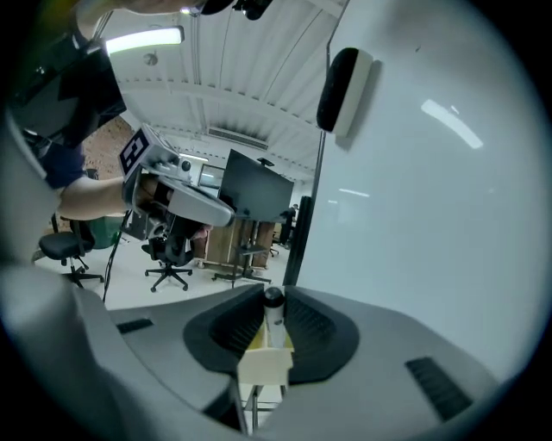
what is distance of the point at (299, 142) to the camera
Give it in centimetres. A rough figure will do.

284 cm

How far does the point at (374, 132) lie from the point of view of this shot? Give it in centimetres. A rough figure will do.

9 cm

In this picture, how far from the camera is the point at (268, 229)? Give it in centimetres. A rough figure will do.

209 cm

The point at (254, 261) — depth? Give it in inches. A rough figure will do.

82 in

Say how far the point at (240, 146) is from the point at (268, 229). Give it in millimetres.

2180 mm

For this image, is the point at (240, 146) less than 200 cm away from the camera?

no

